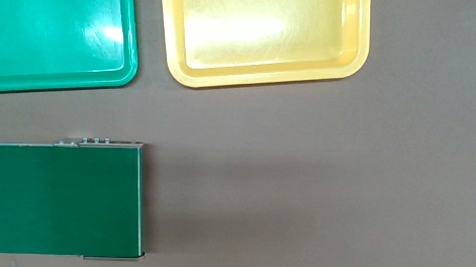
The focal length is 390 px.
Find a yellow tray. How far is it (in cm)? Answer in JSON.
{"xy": [264, 5], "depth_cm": 52.2}
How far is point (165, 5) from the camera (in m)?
0.506
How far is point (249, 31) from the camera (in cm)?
53.0
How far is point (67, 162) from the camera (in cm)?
50.5
